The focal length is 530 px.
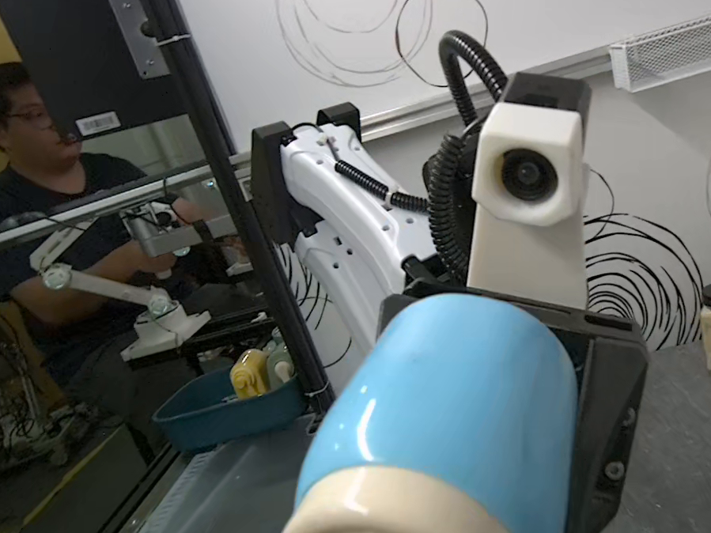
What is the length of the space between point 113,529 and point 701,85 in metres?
0.986

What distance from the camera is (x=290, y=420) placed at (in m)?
0.890

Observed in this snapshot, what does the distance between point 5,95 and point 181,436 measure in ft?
3.006

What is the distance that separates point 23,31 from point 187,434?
22.00 inches

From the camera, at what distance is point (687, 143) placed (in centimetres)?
65.1

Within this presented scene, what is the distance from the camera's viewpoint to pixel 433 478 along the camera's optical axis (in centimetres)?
9.3

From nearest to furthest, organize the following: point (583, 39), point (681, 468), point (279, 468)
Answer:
point (681, 468)
point (583, 39)
point (279, 468)

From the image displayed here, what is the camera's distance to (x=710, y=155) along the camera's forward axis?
0.647 metres

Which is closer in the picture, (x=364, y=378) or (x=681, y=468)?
(x=364, y=378)

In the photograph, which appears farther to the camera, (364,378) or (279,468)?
(279,468)

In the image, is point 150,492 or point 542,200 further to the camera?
point 150,492

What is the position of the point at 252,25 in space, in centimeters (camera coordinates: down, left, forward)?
(-28.9, 11.9, 75.1)

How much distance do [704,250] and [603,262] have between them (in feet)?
0.496

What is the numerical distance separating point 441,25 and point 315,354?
49.4 centimetres

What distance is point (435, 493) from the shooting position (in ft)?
0.299

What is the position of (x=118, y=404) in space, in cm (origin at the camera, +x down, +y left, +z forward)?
(33.1, 56.9, 155.9)

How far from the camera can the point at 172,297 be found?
160.9 cm

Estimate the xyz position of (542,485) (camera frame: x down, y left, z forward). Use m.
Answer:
(0.041, -0.037, 0.098)

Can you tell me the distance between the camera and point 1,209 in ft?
4.957

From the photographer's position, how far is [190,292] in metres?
1.676

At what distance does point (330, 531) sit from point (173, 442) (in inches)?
35.74

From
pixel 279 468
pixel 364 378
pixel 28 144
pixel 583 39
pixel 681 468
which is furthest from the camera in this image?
pixel 28 144

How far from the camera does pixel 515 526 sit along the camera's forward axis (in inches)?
3.58
